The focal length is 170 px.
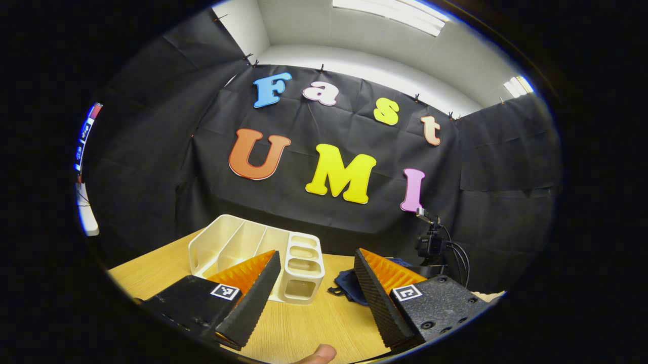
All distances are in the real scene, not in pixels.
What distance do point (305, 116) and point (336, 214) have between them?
2.018ft

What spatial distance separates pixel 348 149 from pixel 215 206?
2.477 ft

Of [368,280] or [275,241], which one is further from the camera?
[275,241]

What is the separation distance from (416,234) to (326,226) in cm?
59.5

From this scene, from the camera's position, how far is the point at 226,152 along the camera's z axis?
68.3 centimetres

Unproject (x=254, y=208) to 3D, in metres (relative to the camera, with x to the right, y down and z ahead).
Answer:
(-0.319, 0.127, 0.694)

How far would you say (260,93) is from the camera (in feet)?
2.47

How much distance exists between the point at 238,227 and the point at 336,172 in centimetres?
53.7

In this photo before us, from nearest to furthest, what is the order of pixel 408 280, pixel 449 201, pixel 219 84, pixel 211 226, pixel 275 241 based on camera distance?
pixel 408 280, pixel 211 226, pixel 275 241, pixel 219 84, pixel 449 201

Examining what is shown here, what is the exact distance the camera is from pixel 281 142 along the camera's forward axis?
2.484ft

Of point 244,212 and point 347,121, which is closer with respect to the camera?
point 244,212

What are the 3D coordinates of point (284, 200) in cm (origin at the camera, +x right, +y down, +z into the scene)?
(-17.9, 8.7, 73.1)

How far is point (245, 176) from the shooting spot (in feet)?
2.29

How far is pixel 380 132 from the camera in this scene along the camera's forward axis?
874mm

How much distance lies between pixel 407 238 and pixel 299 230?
2.148ft

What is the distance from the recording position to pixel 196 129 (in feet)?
2.02

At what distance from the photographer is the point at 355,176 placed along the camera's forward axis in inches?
32.17

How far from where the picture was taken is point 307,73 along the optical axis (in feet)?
2.77

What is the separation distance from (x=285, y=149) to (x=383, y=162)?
0.54 metres

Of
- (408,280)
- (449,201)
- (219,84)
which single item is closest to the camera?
(408,280)

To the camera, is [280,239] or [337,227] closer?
[280,239]

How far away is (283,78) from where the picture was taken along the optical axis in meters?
0.80

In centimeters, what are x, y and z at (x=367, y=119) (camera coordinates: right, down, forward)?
(26.9, -44.6, 86.9)
